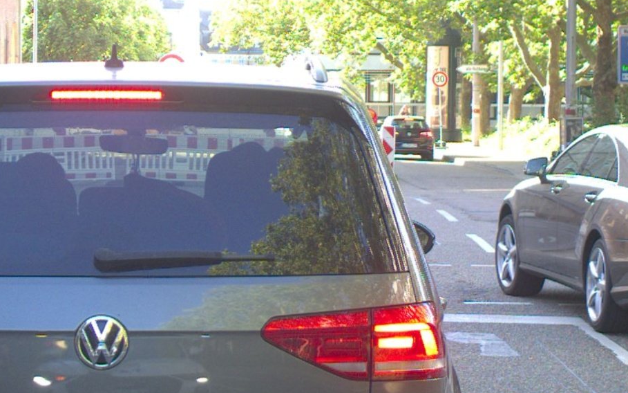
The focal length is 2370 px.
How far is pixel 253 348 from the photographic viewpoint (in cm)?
534

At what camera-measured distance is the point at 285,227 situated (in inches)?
216

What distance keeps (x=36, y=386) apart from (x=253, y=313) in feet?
1.68

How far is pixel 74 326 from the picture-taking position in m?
5.36

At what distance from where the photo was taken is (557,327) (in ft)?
53.3

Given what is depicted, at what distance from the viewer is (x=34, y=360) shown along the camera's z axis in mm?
5253

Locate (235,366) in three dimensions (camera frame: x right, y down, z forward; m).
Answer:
(-0.18, 0.38, 5.36)

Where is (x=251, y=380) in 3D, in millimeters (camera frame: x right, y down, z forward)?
(-141, 411, 5320)

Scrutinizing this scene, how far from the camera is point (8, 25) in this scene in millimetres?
78617

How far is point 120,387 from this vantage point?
17.2ft

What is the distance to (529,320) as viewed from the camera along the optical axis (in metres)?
16.9

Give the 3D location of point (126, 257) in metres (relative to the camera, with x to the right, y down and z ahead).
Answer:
(-0.42, 0.14, 5.33)

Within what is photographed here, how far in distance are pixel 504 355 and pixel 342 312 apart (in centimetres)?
932

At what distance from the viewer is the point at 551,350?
49.5ft

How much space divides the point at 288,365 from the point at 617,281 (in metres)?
11.0

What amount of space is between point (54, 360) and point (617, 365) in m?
9.29

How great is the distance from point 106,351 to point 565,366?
908 cm
